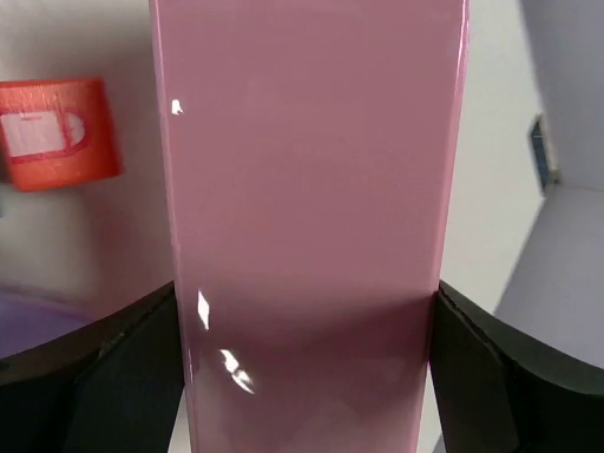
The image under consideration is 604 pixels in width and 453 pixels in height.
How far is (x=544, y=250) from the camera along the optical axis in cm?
57.2

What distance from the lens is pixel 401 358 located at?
127 millimetres

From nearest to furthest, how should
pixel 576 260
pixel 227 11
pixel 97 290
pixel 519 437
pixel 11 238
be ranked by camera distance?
pixel 519 437
pixel 227 11
pixel 11 238
pixel 97 290
pixel 576 260

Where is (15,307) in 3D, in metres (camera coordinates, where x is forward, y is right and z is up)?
(0.148, -0.089, -0.025)

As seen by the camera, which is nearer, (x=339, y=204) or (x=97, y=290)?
(x=339, y=204)

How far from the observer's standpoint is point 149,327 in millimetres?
110

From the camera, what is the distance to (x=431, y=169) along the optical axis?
112mm

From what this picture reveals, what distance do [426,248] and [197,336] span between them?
0.065 meters

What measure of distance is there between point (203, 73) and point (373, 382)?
9.3 centimetres

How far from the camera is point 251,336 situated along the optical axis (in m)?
0.125

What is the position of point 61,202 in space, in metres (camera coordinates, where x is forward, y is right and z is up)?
(0.171, -0.086, 0.009)

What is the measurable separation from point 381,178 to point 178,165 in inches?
1.90

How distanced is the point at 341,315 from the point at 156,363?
0.048m

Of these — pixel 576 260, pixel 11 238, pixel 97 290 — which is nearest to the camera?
pixel 11 238

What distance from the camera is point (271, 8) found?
0.100 m

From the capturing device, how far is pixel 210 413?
131mm

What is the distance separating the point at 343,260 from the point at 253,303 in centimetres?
2.6

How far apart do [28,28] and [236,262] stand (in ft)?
0.355

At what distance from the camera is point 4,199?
6.21 inches

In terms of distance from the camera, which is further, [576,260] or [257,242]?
[576,260]

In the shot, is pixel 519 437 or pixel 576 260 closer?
pixel 519 437

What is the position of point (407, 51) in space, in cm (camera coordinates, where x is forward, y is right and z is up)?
(10.3, 2.4, 3.9)

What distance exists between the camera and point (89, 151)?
13.9 cm
